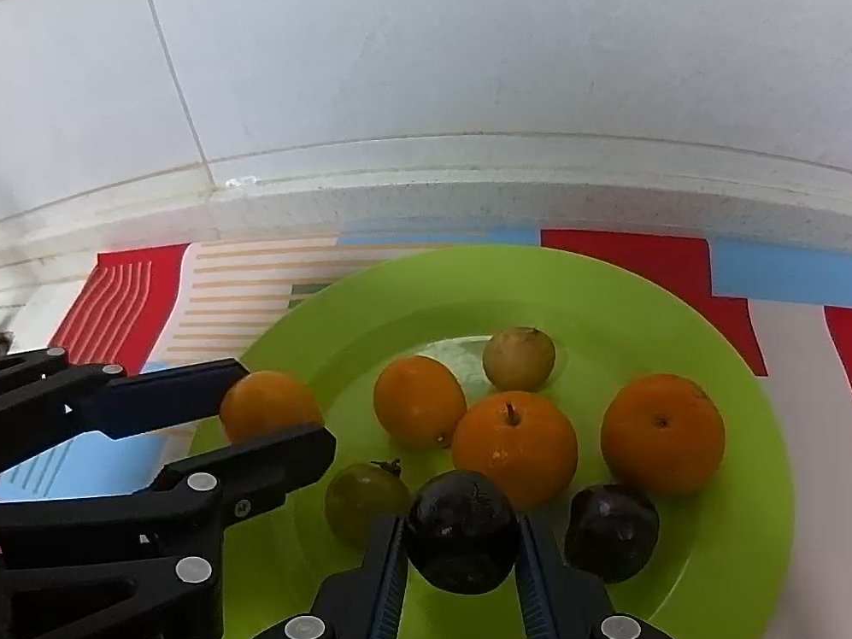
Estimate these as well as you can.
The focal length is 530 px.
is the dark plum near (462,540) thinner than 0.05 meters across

Yes.

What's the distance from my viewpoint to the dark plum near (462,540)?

108 millimeters.

